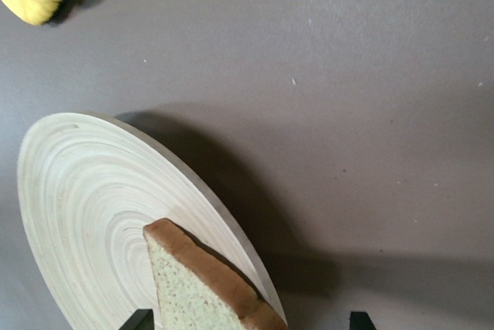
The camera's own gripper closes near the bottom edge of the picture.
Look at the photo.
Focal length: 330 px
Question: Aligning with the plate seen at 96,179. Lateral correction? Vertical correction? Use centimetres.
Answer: left by 13.3, up by 6.2

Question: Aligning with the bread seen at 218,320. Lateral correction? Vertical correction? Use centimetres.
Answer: left by 2.4, down by 1.8

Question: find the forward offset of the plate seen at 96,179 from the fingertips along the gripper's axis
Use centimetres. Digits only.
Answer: 11.1

